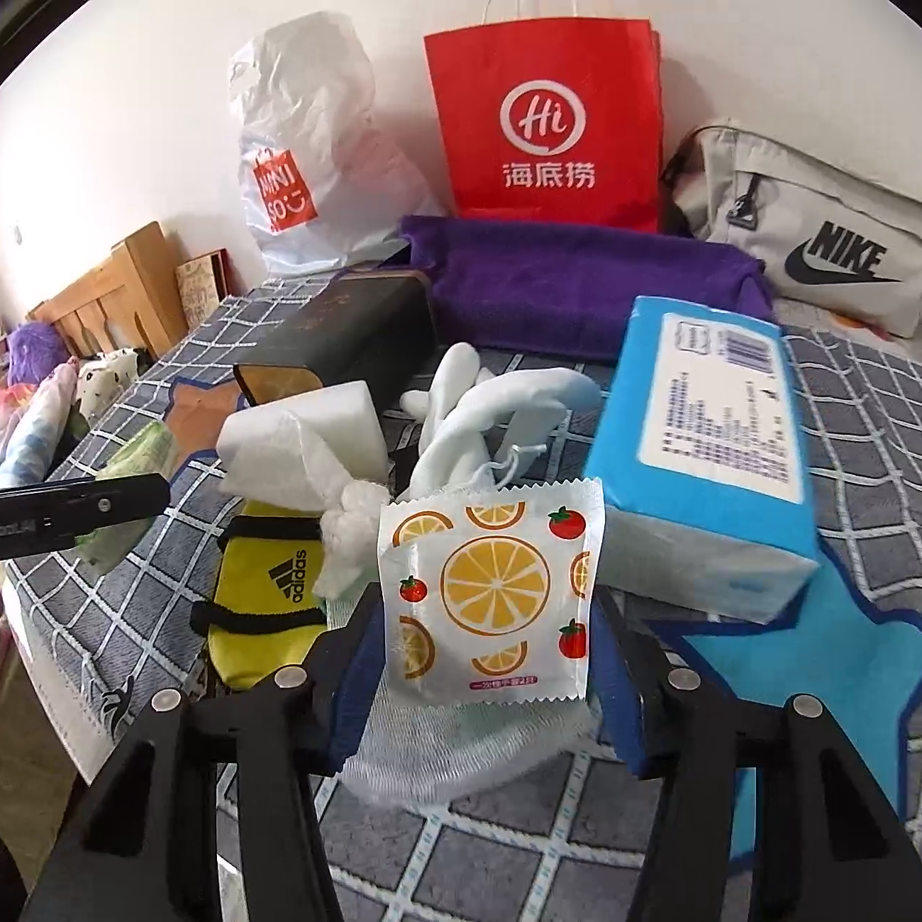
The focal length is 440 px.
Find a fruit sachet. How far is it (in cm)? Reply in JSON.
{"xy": [488, 577], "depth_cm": 11.2}
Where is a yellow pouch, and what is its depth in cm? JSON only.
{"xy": [264, 574], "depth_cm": 17.2}
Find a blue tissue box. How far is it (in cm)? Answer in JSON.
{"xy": [697, 459], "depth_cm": 14.1}
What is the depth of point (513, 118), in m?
0.324
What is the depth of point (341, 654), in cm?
8.3
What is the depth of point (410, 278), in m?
0.266
